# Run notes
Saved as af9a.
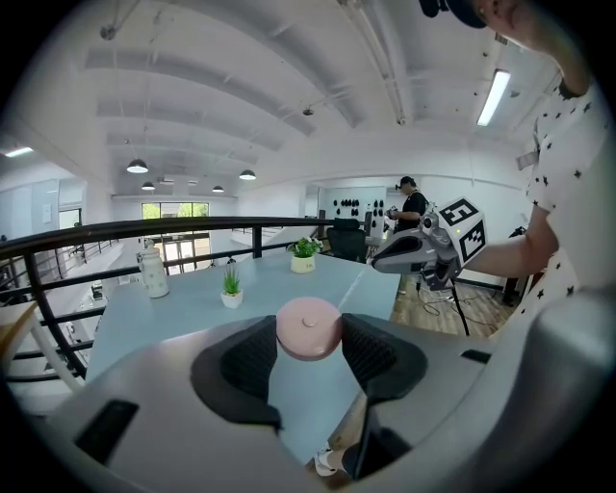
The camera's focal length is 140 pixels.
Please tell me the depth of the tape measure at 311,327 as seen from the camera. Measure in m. 0.09 m
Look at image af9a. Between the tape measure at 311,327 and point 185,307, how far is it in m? 0.47 m
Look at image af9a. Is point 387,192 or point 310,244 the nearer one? point 310,244
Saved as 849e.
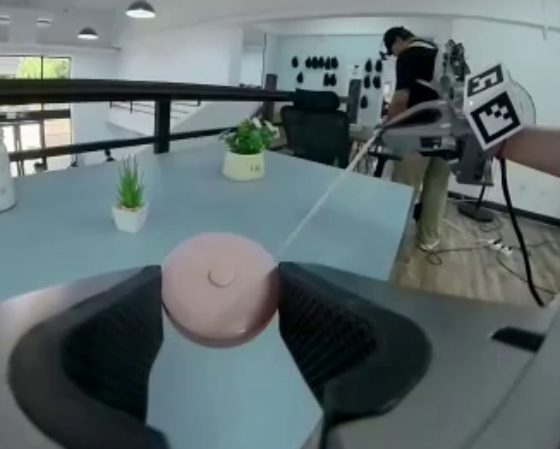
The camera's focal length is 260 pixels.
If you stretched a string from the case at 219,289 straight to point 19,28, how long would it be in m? 6.72 m
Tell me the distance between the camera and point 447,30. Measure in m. 3.24 m
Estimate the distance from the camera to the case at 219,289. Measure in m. 0.10 m
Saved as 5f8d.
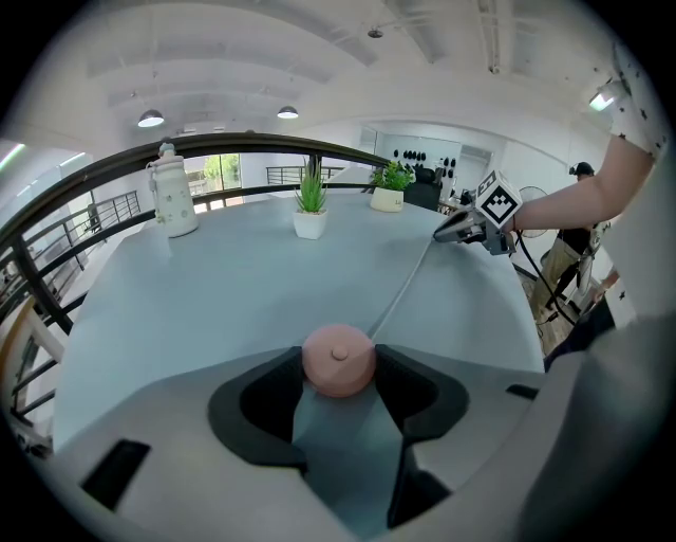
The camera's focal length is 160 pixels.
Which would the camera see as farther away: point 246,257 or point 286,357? point 246,257
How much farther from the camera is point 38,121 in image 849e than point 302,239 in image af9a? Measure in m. 3.24 m
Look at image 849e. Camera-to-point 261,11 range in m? 3.18 m
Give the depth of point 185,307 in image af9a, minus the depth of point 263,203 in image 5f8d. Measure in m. -0.16 m
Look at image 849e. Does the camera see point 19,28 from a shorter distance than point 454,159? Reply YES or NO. NO
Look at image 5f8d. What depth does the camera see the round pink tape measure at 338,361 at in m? 0.09 m
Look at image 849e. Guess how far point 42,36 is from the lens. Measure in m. 3.06 m
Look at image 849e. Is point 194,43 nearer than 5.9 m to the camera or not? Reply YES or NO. YES
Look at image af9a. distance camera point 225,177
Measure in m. 5.62 m
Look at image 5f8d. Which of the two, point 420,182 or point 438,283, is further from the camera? point 420,182
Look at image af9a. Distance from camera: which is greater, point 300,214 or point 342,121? point 300,214
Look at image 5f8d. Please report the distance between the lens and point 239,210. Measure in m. 0.43 m
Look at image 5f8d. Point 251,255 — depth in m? 0.22 m
